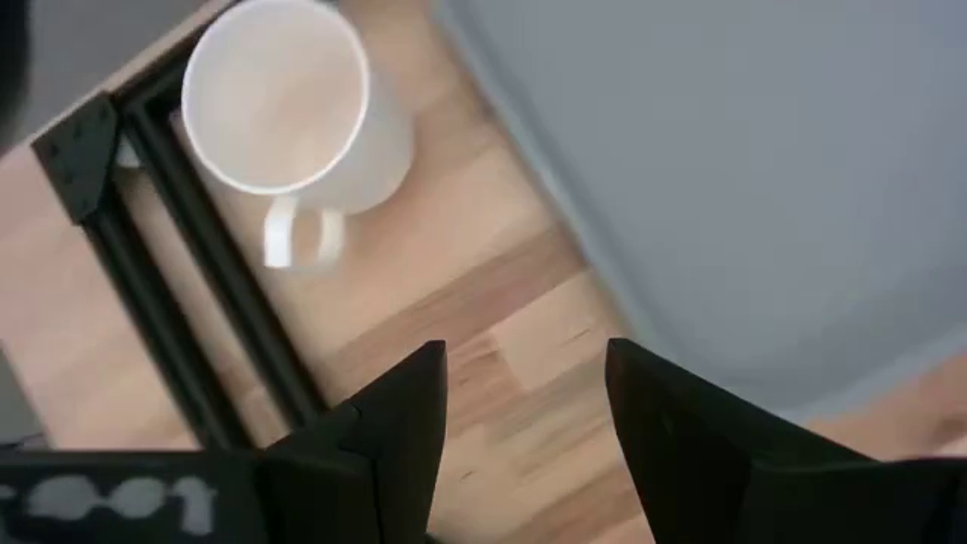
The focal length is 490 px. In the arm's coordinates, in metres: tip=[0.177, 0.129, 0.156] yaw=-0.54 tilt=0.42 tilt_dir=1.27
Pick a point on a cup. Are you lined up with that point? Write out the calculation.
Cup: at (296, 121)
Going straight down, the gripper lands at: (537, 328)
Gap right in the image ≈ -0.145 m
Gap up in the image ≈ 0.127 m
Image right, in the arm's axes = (cos(yaw), sin(yaw)) = (cos(-0.54), sin(-0.54)) = (0.858, -0.514)
Image up, in the arm's axes = (-sin(yaw), cos(yaw)) = (0.514, 0.858)
Move = gap right · image right + gap up · image up = -0.145 · (0.858, -0.514) + 0.127 · (0.514, 0.858) = (-0.059, 0.183) m
Target = tip + move = (0.177, 0.129) + (-0.059, 0.183) = (0.118, 0.312) m
Length of the move = √((-0.059)² + 0.183²) = 0.192 m
Lined up (within 0.02 m)? 0.192 ≥ 0.02, so no
